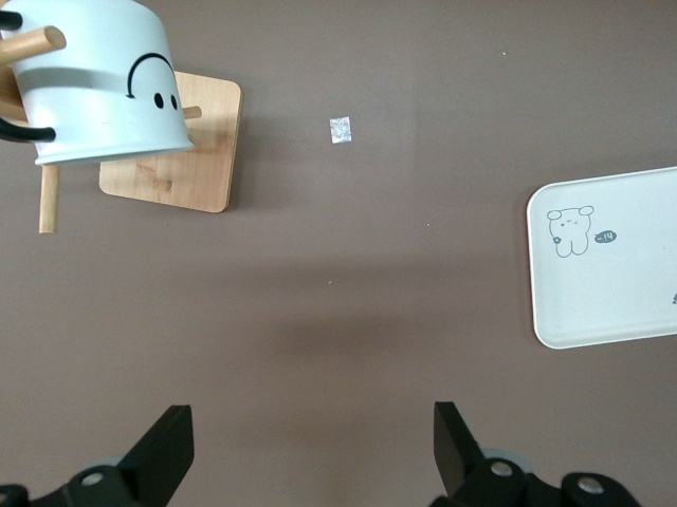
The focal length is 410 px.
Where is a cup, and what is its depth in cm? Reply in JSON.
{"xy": [102, 100], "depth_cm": 22.7}
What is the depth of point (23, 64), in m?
0.221
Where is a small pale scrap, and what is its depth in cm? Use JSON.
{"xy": [340, 126], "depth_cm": 50.7}
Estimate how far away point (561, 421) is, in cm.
57.2
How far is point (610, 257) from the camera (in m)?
0.532
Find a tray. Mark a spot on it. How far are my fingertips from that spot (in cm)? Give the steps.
Where the fingertips would meet: at (316, 413), depth ≈ 16.4 cm
Tray: at (603, 232), depth ≈ 52.7 cm
Ahead = object depth − fingertip depth = 52.7 − 16.4 = 36.3 cm
Right of the fingertips ≈ 34.9 cm
Down from the fingertips ≈ -9.5 cm
Straight-line distance = √(ahead² + right² + down²) = √(36.3² + 34.9² + (-9.5)²) = 51.2 cm
